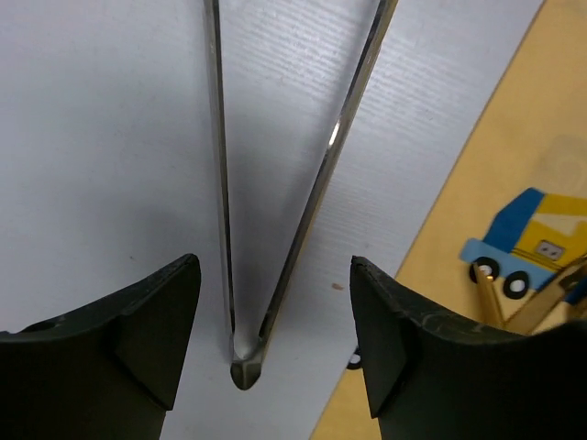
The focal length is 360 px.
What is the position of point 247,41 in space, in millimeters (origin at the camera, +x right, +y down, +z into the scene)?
(-18, -84, 164)

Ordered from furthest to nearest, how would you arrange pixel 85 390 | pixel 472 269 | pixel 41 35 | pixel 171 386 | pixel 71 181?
1. pixel 472 269
2. pixel 71 181
3. pixel 41 35
4. pixel 171 386
5. pixel 85 390

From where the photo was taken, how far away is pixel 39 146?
0.582 ft

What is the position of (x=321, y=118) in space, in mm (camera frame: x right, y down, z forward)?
(17, -51, 176)

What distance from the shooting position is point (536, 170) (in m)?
0.187

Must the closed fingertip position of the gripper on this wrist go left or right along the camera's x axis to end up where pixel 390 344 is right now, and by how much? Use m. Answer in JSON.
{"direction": "right", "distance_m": 0.032}

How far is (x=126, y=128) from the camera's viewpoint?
0.176 m

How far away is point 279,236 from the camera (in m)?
0.196

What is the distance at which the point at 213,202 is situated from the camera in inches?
7.43

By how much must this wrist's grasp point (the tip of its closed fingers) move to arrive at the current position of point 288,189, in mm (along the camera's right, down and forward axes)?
(6, -35, 38)

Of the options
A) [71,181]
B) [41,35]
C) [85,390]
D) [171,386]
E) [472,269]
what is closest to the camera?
[85,390]

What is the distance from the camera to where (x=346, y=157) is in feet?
0.600

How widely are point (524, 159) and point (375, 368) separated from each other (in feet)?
0.479

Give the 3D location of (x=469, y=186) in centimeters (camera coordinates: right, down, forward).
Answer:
(9.7, -2.0, 18.9)

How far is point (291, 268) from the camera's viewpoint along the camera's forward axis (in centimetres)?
20.2

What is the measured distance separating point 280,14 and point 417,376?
0.156m

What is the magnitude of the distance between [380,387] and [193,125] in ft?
0.460

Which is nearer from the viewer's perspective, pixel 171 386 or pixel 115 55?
pixel 171 386

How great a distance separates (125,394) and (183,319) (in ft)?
0.159

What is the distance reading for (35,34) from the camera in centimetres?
16.1

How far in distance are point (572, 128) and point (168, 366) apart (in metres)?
0.216

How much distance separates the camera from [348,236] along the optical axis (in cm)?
19.7

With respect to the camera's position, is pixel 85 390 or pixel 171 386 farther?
pixel 171 386

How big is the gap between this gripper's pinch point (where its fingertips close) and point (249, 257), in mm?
52

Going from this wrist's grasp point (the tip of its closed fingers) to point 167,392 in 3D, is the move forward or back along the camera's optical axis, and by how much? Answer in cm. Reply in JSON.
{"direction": "back", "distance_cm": 3.7}

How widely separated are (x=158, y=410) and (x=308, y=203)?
0.119 metres

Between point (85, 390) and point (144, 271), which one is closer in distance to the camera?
point (85, 390)
